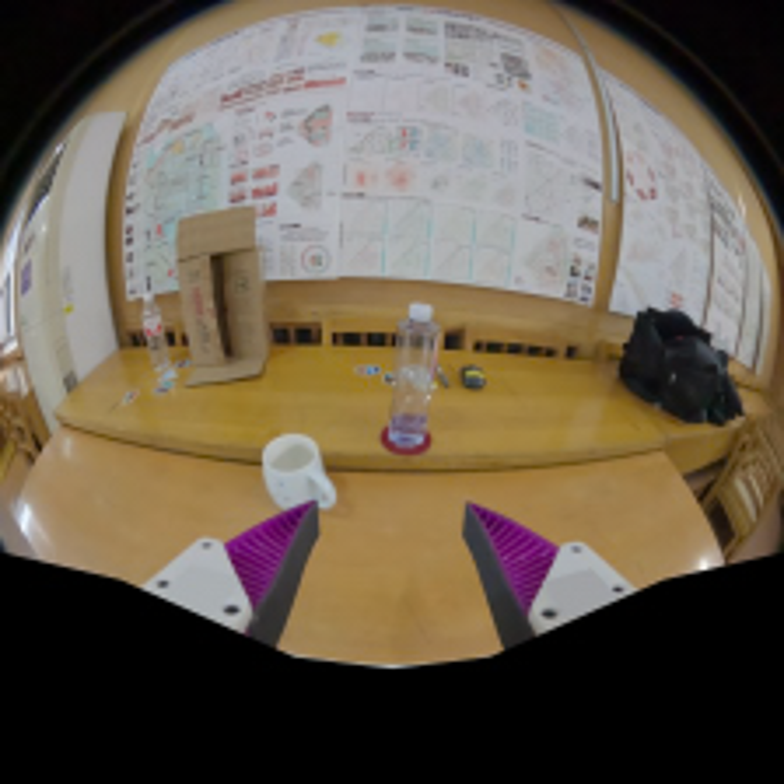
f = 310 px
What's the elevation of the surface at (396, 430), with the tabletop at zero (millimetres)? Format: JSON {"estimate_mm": 76}
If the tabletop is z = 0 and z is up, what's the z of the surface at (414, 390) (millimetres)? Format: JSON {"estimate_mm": 157}
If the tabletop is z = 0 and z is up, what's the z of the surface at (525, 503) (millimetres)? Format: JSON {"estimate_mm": 0}
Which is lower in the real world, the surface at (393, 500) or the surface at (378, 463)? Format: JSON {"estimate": "surface at (393, 500)"}
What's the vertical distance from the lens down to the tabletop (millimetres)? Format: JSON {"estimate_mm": 402}
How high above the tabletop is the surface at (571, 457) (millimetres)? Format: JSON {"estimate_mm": 22}
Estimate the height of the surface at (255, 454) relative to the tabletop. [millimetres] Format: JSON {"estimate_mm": 28}
